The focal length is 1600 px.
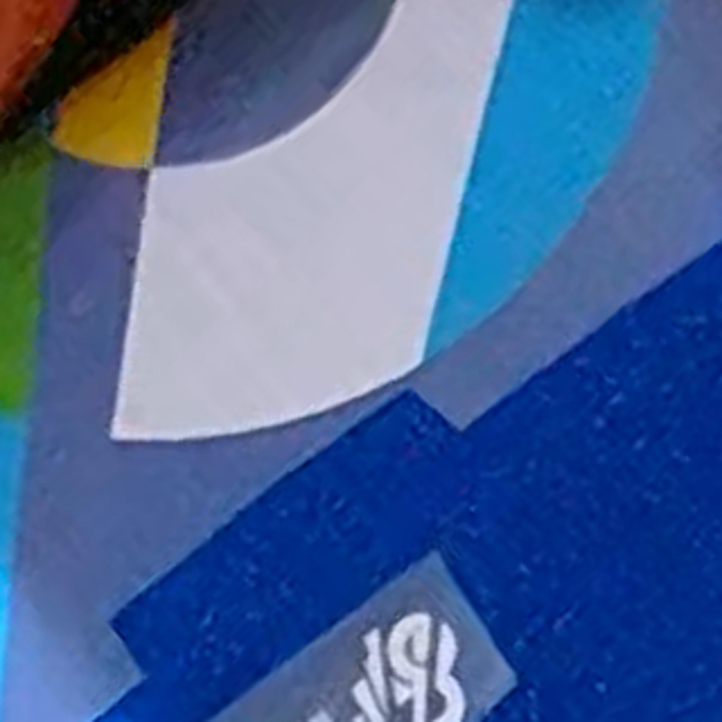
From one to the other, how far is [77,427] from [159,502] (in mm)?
38

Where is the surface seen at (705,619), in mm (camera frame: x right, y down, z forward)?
(119, 88, 571)

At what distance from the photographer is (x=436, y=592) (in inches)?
22.23

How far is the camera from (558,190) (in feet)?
1.872

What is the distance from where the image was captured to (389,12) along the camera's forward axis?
576 millimetres

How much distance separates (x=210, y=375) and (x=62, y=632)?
10.0cm

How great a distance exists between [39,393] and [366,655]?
0.144 metres

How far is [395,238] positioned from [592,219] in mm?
70

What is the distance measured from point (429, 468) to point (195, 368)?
0.293 ft

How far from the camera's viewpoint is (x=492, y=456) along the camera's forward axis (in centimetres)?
57.1

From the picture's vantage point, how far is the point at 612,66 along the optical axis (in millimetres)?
568

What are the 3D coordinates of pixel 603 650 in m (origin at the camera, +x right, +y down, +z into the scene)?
(0.083, 0.099, 0.566)

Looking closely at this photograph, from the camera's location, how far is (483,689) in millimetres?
563

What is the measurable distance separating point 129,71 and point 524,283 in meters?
0.158

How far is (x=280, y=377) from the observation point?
569 millimetres

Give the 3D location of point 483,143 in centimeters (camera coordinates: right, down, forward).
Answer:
(4.4, -7.8, 57.5)

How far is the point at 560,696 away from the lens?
563 millimetres

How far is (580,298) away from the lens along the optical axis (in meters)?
0.576
